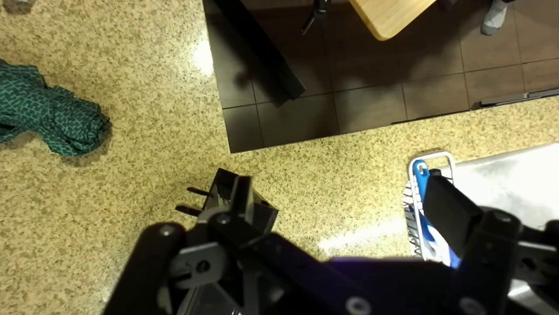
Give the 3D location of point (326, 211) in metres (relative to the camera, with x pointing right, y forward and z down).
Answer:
(0.073, 0.528, 0.087)

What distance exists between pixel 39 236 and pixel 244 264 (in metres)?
0.477

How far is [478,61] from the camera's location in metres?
1.614

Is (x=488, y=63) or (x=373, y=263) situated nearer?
(x=373, y=263)

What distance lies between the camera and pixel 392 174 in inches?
21.74

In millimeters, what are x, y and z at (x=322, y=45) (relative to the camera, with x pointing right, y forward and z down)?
(184, 1436, -504)

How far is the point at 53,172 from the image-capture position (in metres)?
0.441

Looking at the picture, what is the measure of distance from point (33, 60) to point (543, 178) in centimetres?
96.6

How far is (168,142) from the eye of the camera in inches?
18.62

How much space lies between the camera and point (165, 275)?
8.8 centimetres

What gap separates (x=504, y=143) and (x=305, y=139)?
0.872m

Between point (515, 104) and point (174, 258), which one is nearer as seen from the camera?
point (174, 258)

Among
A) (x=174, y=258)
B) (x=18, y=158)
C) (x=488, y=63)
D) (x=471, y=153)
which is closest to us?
(x=174, y=258)

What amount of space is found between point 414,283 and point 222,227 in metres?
0.062

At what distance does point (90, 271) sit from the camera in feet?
1.489

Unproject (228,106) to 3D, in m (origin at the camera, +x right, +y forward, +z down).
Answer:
(-0.223, 1.340, -0.218)

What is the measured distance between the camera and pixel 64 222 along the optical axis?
1.461 feet

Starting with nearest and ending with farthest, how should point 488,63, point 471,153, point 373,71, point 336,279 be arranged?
1. point 336,279
2. point 471,153
3. point 373,71
4. point 488,63

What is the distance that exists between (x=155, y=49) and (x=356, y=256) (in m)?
0.455

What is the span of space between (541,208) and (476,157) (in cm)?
27.7

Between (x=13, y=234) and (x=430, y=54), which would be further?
(x=430, y=54)

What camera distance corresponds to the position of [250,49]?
1.354 meters

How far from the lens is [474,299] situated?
2.82 inches
